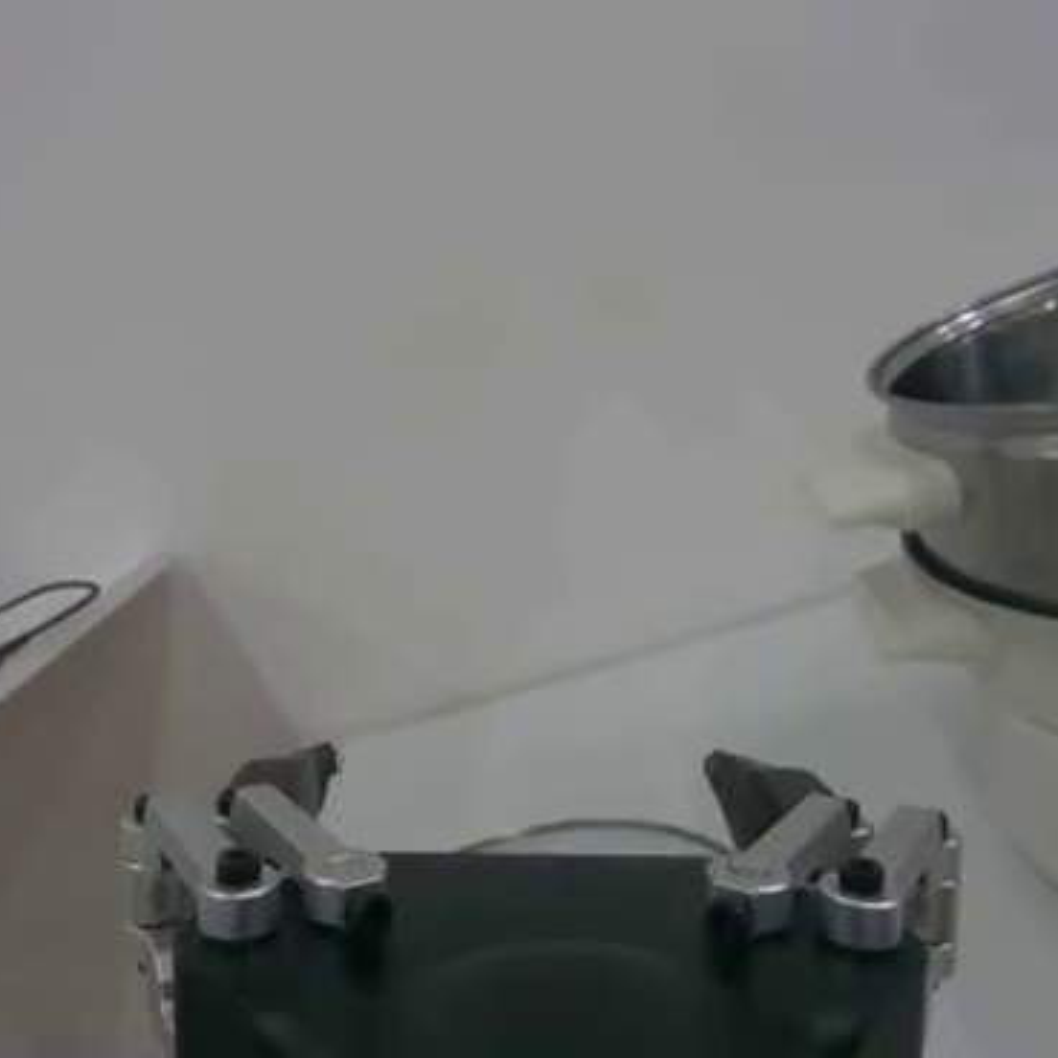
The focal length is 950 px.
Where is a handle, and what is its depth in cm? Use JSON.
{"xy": [921, 625], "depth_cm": 37.2}
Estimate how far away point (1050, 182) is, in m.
0.62
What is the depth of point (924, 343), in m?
0.44
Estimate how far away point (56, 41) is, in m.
0.66
